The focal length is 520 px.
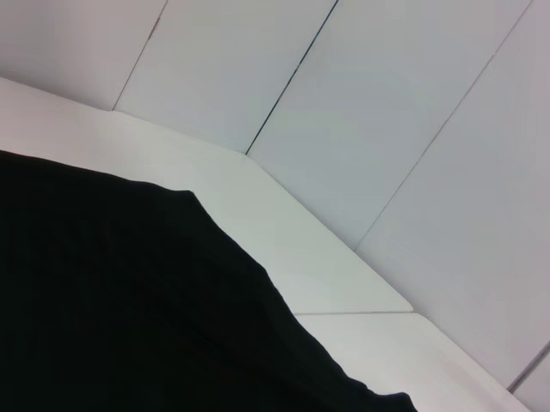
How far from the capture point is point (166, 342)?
48.0 centimetres

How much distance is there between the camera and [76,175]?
0.665 meters

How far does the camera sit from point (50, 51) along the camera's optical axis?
0.864m

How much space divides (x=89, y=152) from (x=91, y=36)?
9.61 inches

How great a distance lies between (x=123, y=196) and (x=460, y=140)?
62.3cm

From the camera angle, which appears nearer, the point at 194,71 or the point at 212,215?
the point at 212,215

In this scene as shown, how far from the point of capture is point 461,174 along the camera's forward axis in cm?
96.6

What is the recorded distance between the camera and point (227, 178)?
1036 millimetres

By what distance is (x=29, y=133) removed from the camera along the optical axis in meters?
0.710

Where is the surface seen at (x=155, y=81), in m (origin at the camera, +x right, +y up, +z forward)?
(-0.218, 0.246, 1.014)

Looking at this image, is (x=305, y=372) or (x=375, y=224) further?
(x=375, y=224)

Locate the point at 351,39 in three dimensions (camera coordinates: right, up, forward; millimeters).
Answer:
(175, 363, 1124)

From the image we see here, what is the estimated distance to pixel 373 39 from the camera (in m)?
1.093

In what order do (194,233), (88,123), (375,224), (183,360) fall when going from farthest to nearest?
(375,224), (88,123), (194,233), (183,360)

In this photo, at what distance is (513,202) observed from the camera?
0.906m

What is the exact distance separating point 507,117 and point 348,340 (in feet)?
1.659

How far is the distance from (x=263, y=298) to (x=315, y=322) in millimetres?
94

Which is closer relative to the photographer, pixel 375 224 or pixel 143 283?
pixel 143 283

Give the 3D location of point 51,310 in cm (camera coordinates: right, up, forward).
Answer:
(-17.9, -8.4, 43.6)

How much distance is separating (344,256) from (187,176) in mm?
343

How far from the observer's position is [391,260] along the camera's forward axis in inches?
41.05

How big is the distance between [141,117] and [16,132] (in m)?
0.370

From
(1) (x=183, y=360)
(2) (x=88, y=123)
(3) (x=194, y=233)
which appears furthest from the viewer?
(2) (x=88, y=123)
